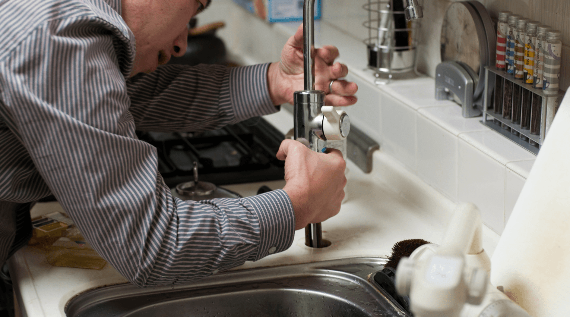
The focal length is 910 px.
Prompt: Estimate the real-world distance between the black stove grate near column 219, row 153 and the shirt cuff near column 274, row 222. (Unit: centimeters)
Response: 47.6 cm

Prompt: Which of the shirt cuff near column 274, row 222 and the black stove grate is at the front, depth-wise?
Response: The shirt cuff

